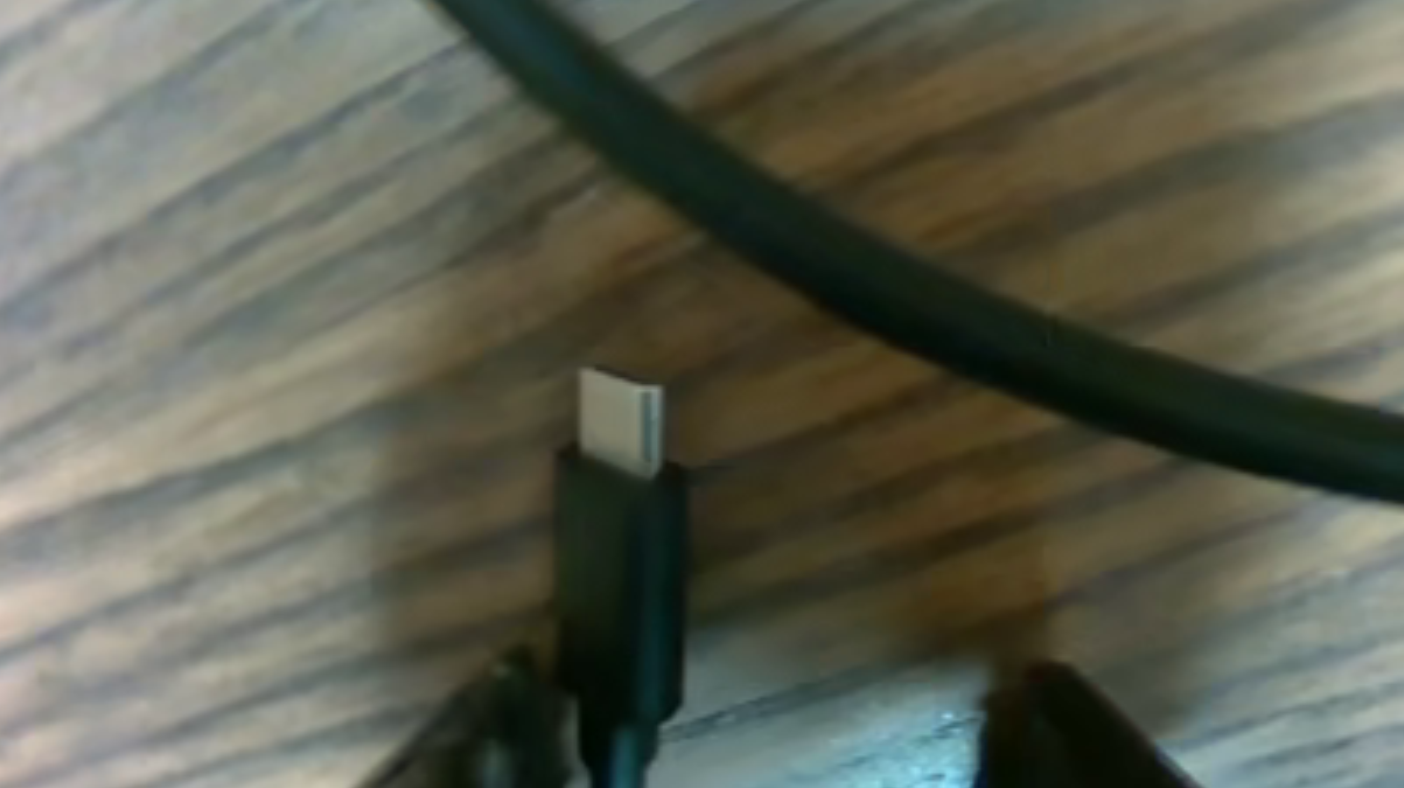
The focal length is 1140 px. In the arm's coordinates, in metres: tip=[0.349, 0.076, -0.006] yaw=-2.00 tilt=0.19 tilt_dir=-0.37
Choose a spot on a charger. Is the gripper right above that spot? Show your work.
Charger: pixel (624, 534)
Where the gripper would land: (807, 696)
Error right in the picture: about -0.014 m
Error up in the picture: about 0.018 m
Picture right, in the arm's axes = (cos(yaw), sin(yaw)) = (cos(-2.00), sin(-2.00)) = (-0.416, -0.909)
Picture up, in the arm's axes = (-sin(yaw), cos(yaw)) = (0.909, -0.416)
Move = error right * picture right + error up * picture up = -0.014 * (-0.416, -0.909) + 0.018 * (0.909, -0.416) = (0.022, 0.005) m
Goal = tip + move = (0.349, 0.076) + (0.022, 0.005) = (0.371, 0.081) m
Distance to move = sqrt(0.022^2 + 0.005^2) = 0.023 m
Lined up (within 0.02 m)? 0.023 >= 0.02, so no
